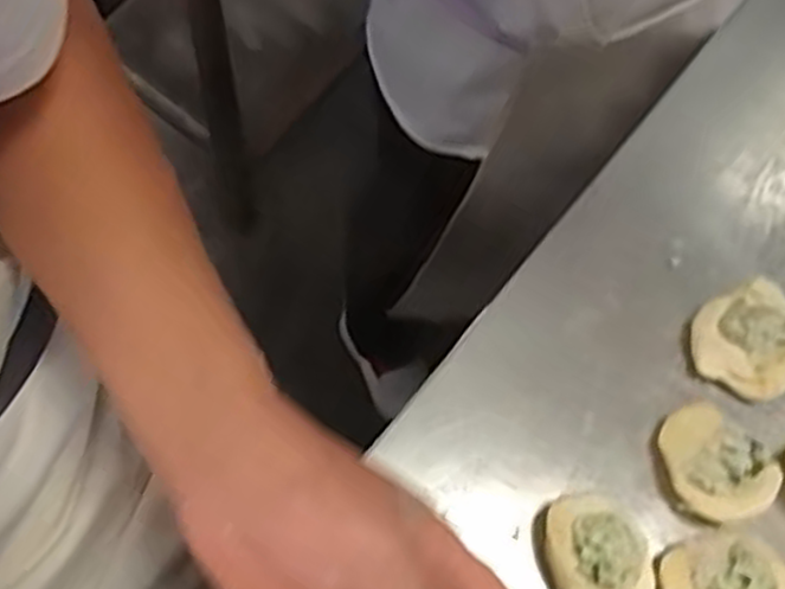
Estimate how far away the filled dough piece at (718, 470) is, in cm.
43.7
